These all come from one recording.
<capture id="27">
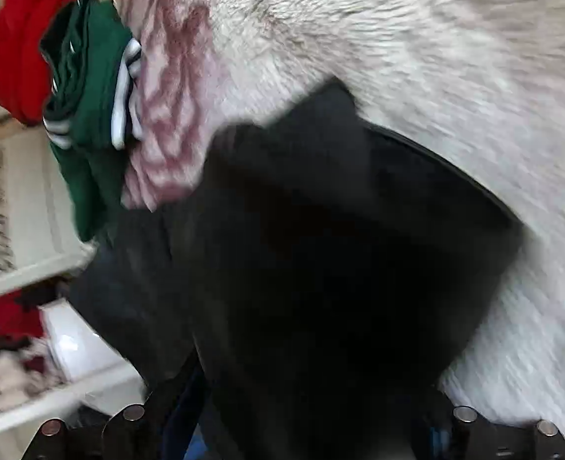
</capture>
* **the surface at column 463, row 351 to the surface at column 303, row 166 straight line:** 2.8 in
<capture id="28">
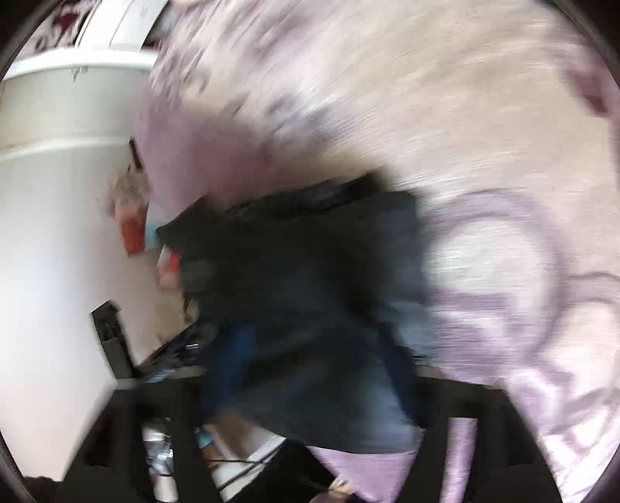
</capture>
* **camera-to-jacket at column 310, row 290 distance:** 6.2 in
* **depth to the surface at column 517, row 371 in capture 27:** 2.4 in
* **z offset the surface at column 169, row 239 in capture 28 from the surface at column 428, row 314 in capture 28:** 0.9 in
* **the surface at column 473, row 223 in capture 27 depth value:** 2.5 in
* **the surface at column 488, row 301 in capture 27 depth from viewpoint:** 2.6 in
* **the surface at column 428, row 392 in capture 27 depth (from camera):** 3.0 in
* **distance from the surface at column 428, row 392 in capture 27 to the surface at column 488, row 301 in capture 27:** 1.4 in
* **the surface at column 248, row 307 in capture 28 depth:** 6.4 in
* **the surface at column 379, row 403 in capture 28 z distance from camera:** 5.6 in
